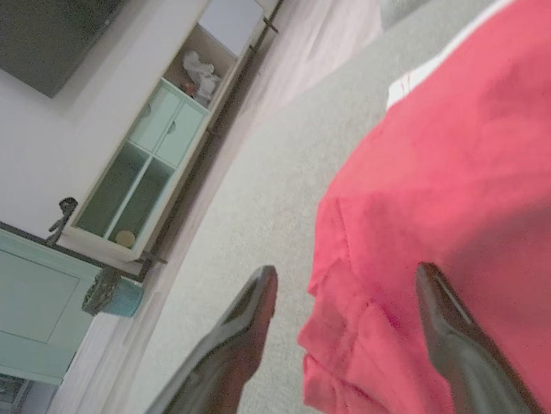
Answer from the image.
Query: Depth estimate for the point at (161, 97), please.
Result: About 88.8 in.
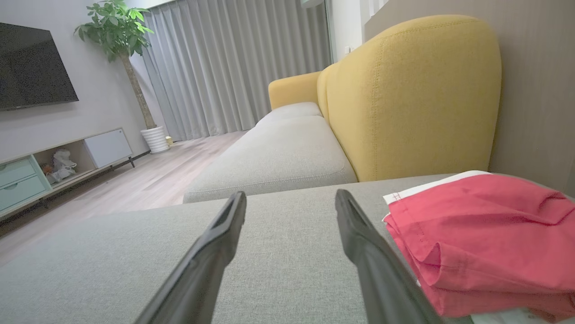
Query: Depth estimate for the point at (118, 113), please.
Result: About 116.5 in.
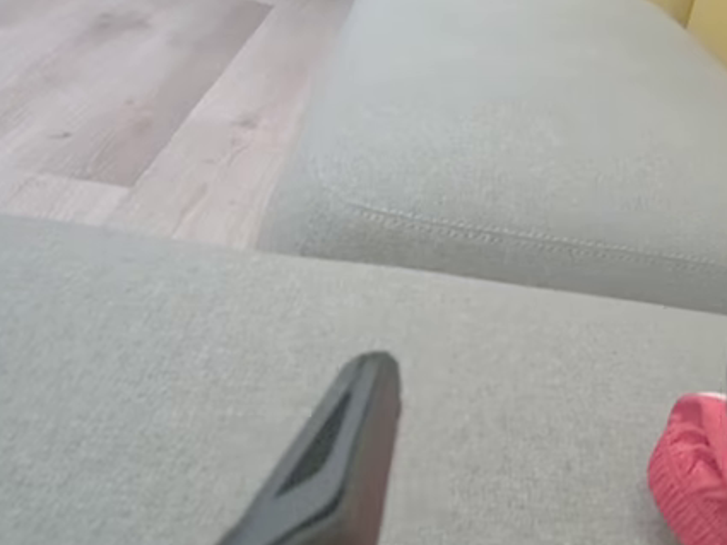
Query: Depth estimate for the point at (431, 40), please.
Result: About 36.0 in.
